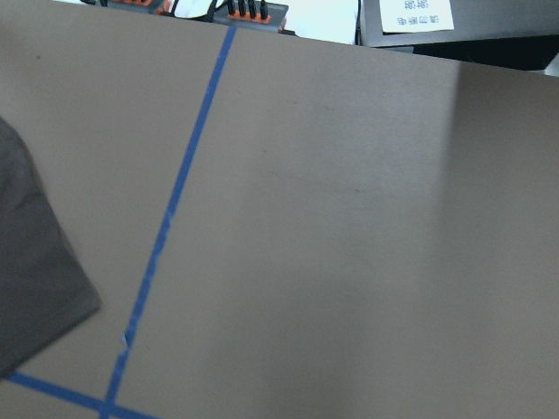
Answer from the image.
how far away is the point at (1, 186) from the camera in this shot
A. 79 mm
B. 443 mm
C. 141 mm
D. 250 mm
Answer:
B. 443 mm
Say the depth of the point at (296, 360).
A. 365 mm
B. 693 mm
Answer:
A. 365 mm
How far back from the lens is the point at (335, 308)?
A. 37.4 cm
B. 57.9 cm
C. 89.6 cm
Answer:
A. 37.4 cm
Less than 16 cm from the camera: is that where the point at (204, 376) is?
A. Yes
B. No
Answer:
B. No
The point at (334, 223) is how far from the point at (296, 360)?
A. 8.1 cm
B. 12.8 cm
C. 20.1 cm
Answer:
B. 12.8 cm
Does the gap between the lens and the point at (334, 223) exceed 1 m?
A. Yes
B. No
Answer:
B. No
